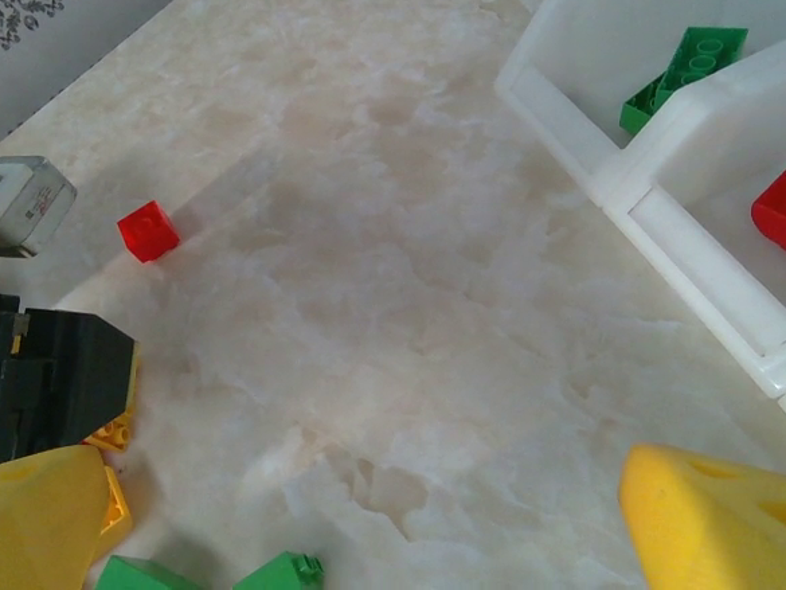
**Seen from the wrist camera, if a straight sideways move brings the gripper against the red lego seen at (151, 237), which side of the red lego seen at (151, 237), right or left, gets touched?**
right

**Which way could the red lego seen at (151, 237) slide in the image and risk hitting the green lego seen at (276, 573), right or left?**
right

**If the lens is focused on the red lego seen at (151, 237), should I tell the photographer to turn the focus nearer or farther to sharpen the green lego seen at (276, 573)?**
nearer

